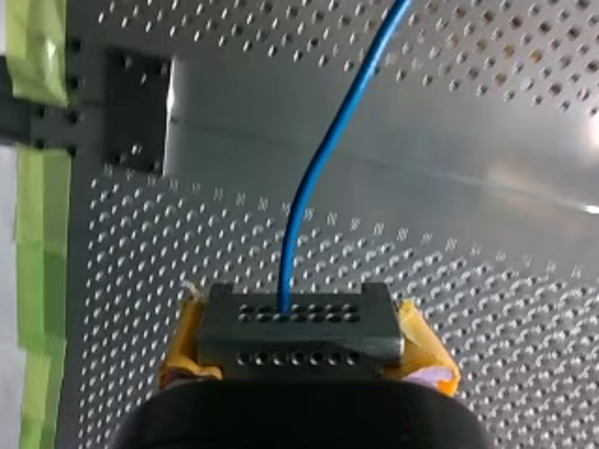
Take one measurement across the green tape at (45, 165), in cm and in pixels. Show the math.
Actual size ≈ 4.9 cm
Edges: (18, 298), (65, 299)
Apparent size = sqrt((65 - 18)^2 + (299 - 298)^2) = 47 px
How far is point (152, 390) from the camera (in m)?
0.56
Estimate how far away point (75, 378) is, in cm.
57.7
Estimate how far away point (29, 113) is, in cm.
49.4
